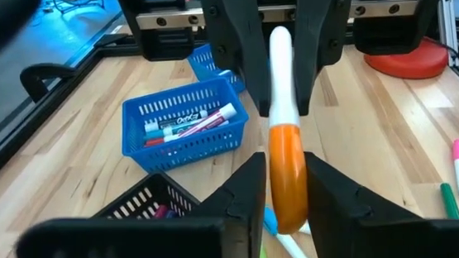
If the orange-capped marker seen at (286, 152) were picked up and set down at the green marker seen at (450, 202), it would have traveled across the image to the right.
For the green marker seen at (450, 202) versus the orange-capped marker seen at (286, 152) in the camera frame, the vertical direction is down.
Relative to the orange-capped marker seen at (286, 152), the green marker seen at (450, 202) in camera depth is farther.
